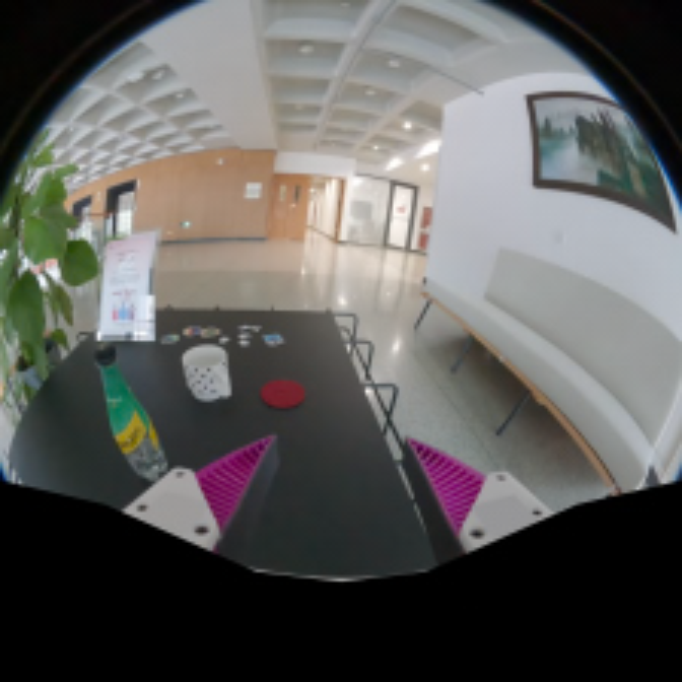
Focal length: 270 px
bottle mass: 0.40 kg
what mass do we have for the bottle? 0.40 kg
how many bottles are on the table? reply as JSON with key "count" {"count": 1}
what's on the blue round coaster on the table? the coaster is red, and it's empty
Say which is nearer to the lens: the dark table near <305, 458> or the white bench near <564, 336>. Reply in plain English. Going with the dark table.
Of the white sign stand near <129, 287> and the green bottle near <129, 421>, which sits deeper in the scene? Reply in plain English. That would be the white sign stand.
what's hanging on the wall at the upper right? It's a dark-framed landscape picture.
